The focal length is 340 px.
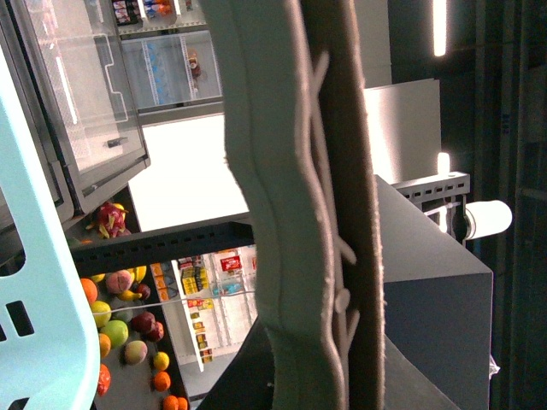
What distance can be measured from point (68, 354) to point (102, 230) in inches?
37.10

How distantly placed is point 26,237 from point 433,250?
303mm

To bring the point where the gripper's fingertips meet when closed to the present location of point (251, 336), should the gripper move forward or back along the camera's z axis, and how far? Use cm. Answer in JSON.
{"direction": "back", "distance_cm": 3.0}

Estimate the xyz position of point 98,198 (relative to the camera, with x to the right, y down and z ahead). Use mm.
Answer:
(-412, -23, 802)

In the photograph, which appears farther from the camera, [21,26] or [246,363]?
[21,26]

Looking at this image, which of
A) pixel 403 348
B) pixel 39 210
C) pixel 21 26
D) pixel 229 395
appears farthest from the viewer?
pixel 21 26

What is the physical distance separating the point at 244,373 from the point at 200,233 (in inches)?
22.43

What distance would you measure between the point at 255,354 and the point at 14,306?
0.211m

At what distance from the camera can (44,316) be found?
208 millimetres

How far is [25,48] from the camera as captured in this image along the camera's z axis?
611 mm

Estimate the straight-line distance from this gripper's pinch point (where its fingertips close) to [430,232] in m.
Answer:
0.275

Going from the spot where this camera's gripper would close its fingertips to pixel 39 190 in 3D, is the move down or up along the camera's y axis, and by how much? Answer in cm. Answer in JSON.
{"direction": "up", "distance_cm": 3.2}

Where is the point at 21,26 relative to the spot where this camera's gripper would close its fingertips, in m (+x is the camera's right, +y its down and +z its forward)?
(-0.460, -0.348, 0.507)

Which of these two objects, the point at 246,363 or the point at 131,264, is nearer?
the point at 246,363

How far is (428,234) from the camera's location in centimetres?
33.1

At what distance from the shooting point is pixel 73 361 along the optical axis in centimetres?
21.0

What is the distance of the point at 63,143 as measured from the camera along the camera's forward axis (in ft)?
2.208

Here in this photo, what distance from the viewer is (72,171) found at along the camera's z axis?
2.230ft

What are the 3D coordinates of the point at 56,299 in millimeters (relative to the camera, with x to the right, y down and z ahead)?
(-132, 56, 207)

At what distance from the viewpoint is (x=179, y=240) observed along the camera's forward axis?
615mm

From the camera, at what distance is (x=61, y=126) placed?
69.2 centimetres

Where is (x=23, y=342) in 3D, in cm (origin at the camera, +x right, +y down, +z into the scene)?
(-15.3, 8.3, 20.8)

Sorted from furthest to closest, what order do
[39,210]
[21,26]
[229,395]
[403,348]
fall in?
[21,26], [403,348], [39,210], [229,395]

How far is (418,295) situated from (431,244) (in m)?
0.068

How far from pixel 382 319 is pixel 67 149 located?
77.7cm

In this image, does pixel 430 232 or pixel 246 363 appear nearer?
pixel 246 363

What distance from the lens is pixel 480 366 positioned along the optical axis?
10.91 inches
